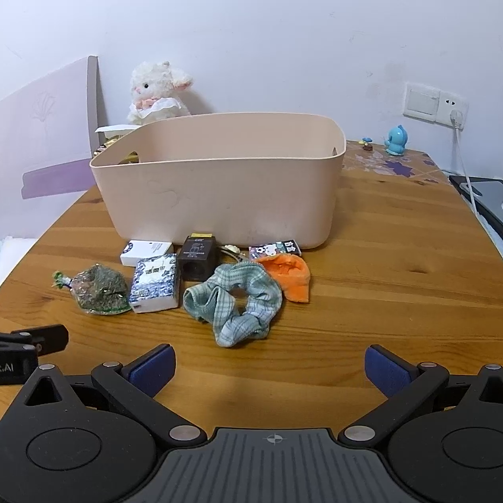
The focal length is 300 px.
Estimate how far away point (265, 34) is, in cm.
49.0
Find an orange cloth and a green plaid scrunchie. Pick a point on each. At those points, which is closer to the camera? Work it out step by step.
Orange cloth: pixel (290, 276), depth ≈ 27.5 cm
Green plaid scrunchie: pixel (233, 304), depth ≈ 23.6 cm
Depths: 23.6 < 27.5
Answer: green plaid scrunchie
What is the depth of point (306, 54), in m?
0.518
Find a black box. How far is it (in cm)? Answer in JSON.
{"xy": [198, 259], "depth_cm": 28.3}
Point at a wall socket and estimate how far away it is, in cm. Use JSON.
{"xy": [435, 101], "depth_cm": 53.9}
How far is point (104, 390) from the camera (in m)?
0.071
